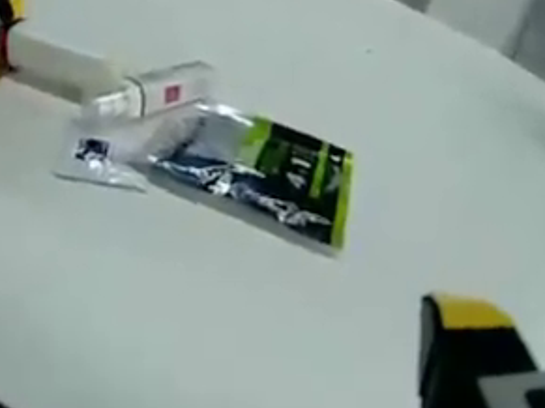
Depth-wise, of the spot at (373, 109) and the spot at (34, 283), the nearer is the spot at (34, 283).
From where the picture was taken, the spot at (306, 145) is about 0.335 meters away.
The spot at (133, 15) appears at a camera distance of 0.435 meters.
